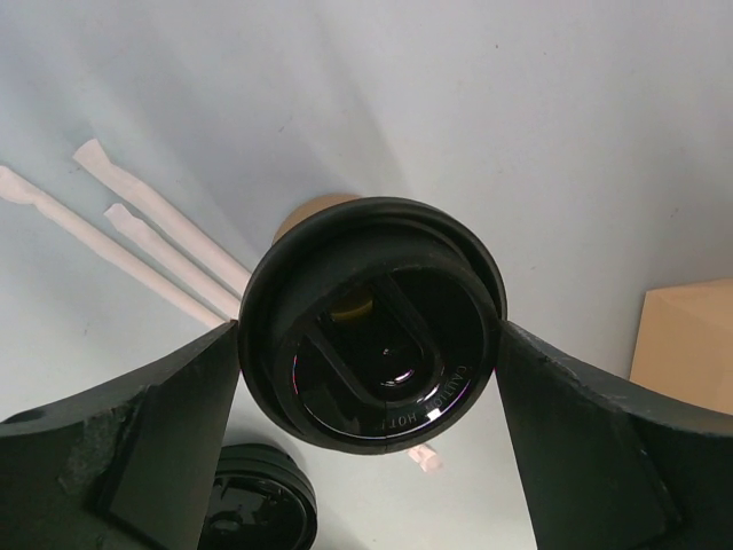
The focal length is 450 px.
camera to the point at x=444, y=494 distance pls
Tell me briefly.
The estimated depth of the point at x=444, y=494 from the camera is 12.0in.
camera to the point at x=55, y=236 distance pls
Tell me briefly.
The estimated depth of the point at x=55, y=236 from the camera is 7.9in.
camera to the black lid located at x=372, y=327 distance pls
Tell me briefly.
The estimated depth of the black lid located at x=372, y=327 from the camera is 5.4in.
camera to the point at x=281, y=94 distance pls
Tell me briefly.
The estimated depth of the point at x=281, y=94 from the camera is 7.7in.
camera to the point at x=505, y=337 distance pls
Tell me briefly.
The estimated depth of the point at x=505, y=337 from the camera is 5.2in.
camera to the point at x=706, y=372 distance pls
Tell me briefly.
The estimated depth of the point at x=706, y=372 from the camera is 9.3in.
